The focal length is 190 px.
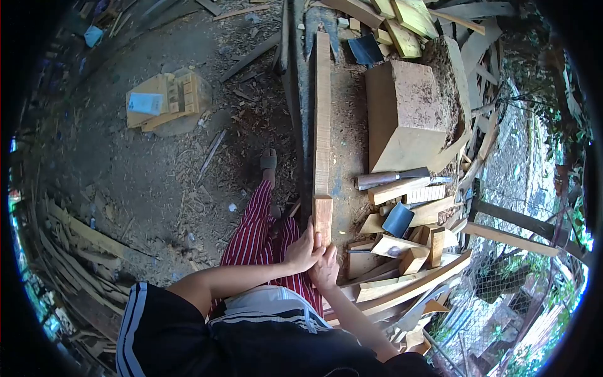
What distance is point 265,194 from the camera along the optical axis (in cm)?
89.5

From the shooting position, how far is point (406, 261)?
1.712 feet

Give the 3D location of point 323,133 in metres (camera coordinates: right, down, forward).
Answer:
(0.052, -0.145, 0.487)

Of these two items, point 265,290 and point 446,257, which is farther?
point 446,257

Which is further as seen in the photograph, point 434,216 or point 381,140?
point 434,216

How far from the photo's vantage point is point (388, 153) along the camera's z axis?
0.47m

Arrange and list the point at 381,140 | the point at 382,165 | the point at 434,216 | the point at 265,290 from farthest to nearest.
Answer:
the point at 434,216 > the point at 382,165 > the point at 381,140 > the point at 265,290

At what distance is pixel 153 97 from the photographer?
55.4cm

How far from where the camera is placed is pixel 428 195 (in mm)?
589

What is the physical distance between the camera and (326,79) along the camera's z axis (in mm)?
448

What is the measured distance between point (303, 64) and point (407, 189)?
48.4cm

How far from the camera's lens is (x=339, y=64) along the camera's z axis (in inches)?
18.64

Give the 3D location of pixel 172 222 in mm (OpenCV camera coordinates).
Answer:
(-910, 230, 1103)

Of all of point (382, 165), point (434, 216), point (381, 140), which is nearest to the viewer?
point (381, 140)

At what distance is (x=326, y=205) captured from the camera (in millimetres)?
488

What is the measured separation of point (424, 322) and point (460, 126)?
1.03m

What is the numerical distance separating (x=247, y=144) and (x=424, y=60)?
0.98 metres

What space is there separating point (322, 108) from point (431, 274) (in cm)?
65.5

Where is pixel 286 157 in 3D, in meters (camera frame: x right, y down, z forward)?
(-0.099, -0.185, 1.122)

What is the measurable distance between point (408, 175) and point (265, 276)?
19.43 inches

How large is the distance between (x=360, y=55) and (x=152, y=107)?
32.35 inches

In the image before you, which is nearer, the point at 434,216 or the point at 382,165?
the point at 382,165

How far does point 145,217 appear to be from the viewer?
1060 millimetres
